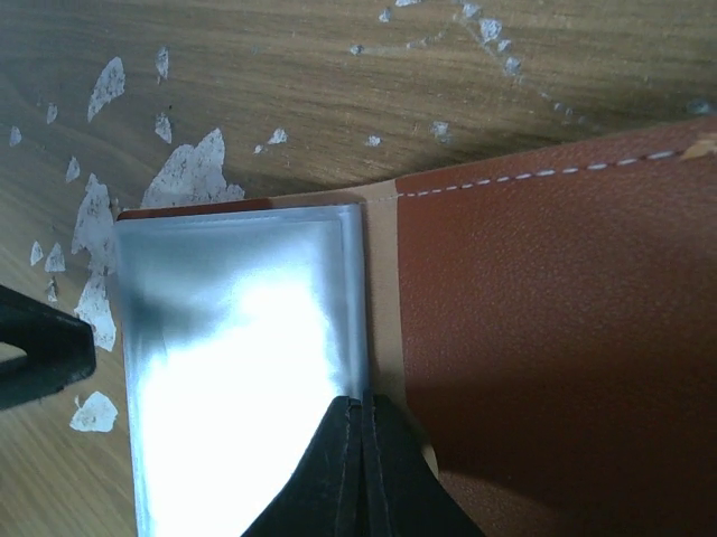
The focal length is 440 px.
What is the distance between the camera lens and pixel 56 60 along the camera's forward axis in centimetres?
16.5

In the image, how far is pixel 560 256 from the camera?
0.071 m

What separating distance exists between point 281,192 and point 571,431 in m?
0.081

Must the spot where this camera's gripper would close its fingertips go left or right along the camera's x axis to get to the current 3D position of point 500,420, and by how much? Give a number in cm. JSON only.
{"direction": "right", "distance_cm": 2.5}

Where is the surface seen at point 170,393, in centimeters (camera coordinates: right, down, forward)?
(-5.2, 3.4, 11.9)

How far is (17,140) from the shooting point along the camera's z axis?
18.7 cm

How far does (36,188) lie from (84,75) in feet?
0.187

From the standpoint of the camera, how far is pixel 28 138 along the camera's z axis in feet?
0.595

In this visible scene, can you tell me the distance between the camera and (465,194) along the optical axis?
0.259 feet

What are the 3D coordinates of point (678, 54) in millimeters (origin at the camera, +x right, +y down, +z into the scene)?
(48, -33, 66)

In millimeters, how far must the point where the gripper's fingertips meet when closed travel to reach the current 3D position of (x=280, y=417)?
21

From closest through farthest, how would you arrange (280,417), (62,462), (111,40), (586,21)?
(586,21), (280,417), (111,40), (62,462)

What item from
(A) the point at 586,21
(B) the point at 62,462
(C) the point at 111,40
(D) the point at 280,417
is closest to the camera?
(A) the point at 586,21

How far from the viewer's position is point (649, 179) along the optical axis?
64 mm

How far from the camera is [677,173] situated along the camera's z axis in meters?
0.062

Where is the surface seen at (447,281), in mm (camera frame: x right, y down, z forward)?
(16, 2, 82)

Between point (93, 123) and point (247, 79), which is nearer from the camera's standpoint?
point (247, 79)

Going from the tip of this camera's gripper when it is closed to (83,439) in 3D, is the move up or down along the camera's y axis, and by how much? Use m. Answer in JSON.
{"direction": "down", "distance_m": 0.034}

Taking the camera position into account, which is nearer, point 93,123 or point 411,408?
point 411,408

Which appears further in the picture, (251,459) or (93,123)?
(93,123)

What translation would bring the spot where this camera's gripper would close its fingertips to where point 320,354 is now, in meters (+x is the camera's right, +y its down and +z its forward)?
(-0.009, -0.014, 0.001)

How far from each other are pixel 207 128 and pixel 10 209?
0.447 feet

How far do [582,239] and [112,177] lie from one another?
14.7 cm

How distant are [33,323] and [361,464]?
0.085 m

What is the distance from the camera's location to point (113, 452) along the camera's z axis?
161 mm

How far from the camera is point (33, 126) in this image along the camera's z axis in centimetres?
17.8

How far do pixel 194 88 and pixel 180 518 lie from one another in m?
0.122
